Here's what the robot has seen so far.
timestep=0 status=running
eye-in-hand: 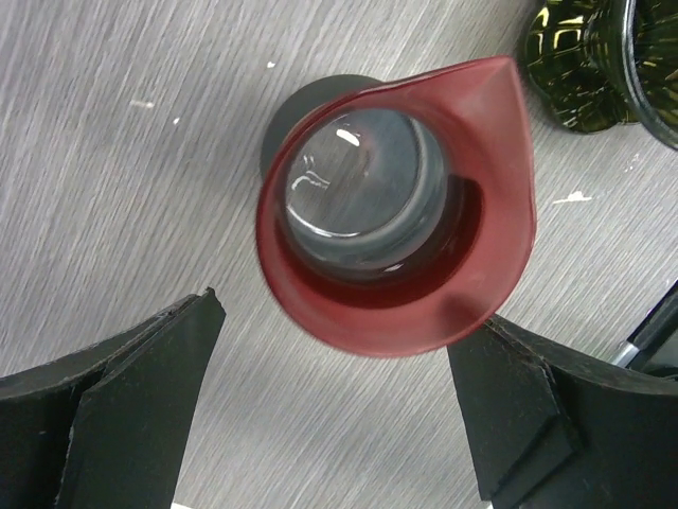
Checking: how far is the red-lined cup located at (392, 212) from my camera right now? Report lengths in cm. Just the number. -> 23.3
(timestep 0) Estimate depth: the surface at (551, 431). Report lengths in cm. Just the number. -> 7.9
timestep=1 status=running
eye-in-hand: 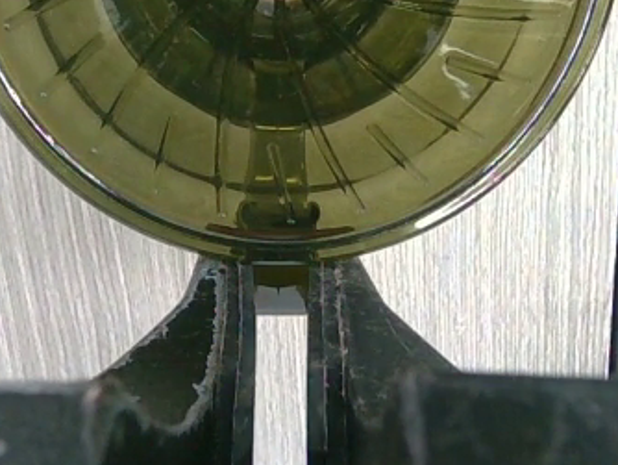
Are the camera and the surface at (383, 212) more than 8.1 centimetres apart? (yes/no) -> Yes.
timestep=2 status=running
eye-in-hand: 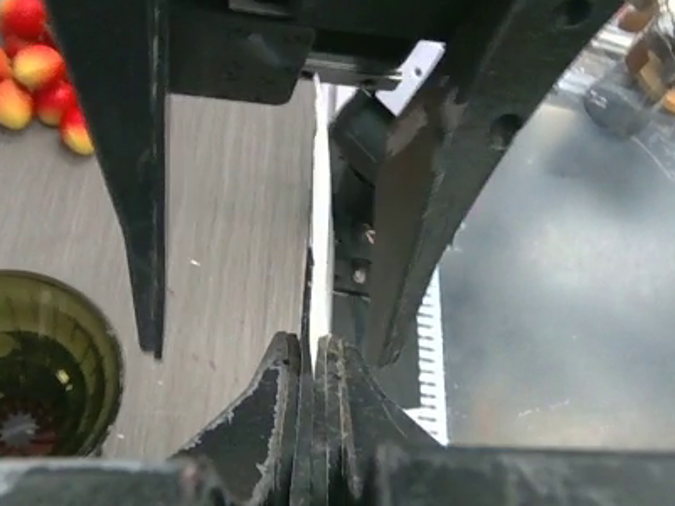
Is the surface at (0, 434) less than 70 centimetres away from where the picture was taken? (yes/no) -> Yes.
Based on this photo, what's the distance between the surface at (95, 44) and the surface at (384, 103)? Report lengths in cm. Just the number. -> 40.1
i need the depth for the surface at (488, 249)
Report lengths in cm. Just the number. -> 67.4
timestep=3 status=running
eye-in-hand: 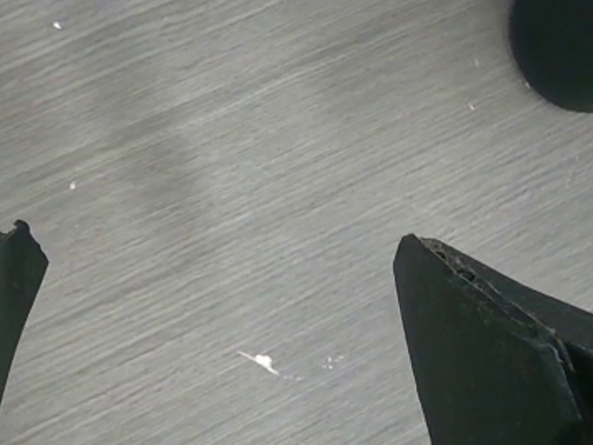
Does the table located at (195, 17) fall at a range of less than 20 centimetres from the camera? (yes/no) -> No.
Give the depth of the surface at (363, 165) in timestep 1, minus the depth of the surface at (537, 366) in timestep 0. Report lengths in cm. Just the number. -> 5.7
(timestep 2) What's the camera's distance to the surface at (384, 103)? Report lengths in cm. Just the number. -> 51.4
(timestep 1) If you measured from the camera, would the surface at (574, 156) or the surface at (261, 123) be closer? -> surface at (261, 123)
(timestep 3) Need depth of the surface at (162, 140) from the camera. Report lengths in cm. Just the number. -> 30.0
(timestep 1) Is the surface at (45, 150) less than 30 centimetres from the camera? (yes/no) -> Yes.
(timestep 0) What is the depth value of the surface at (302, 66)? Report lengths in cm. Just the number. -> 20.7
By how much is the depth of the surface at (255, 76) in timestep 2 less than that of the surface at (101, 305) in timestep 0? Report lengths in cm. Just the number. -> 5.3
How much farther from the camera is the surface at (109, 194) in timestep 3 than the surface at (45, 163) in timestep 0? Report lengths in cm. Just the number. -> 8.5
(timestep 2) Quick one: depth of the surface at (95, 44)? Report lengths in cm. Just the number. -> 12.8
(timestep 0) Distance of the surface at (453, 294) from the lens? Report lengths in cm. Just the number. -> 10.5
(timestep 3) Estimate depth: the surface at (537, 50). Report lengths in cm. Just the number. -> 33.6
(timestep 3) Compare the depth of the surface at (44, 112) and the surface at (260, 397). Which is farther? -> surface at (260, 397)
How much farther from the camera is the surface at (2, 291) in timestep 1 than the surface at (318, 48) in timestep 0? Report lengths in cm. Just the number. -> 17.6
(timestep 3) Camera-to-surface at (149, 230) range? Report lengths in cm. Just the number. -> 30.4
